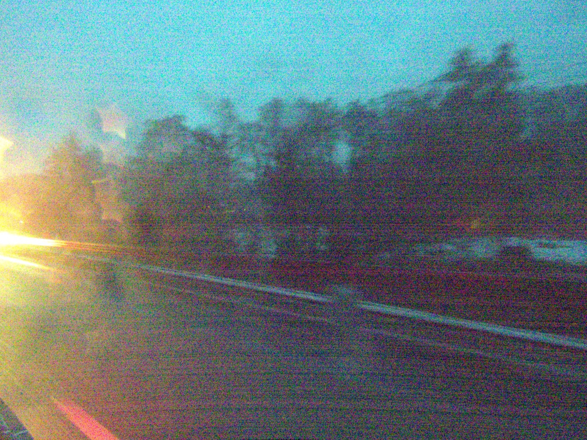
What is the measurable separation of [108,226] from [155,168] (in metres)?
25.8

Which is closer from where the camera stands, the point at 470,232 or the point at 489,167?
the point at 489,167

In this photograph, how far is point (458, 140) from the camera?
41304 mm

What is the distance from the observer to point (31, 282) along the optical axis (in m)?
9.32

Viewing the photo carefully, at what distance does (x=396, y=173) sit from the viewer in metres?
43.1

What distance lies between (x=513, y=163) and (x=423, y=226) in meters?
10.4

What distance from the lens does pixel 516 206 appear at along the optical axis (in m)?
36.2

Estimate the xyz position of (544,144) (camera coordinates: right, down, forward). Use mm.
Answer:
(24850, -7283, 37142)

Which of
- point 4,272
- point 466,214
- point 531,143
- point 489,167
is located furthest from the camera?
point 466,214

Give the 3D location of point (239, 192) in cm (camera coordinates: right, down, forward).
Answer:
(-691, -341, 4664)

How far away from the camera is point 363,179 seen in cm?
5071

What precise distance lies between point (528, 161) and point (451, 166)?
9.35 metres

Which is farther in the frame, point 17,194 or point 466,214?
point 466,214

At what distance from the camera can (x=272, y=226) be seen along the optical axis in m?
45.7

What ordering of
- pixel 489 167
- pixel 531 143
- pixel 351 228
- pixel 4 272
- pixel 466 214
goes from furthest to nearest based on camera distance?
pixel 351 228, pixel 466 214, pixel 531 143, pixel 489 167, pixel 4 272

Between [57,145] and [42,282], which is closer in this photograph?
[42,282]

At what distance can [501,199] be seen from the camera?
121ft

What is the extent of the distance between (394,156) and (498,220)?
13.2 m

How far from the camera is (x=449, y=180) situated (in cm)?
3610

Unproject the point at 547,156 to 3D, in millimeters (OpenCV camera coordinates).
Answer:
(24632, -5952, 36360)

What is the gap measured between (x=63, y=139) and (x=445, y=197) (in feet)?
220

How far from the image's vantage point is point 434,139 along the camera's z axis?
38640mm

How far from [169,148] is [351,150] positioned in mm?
28121
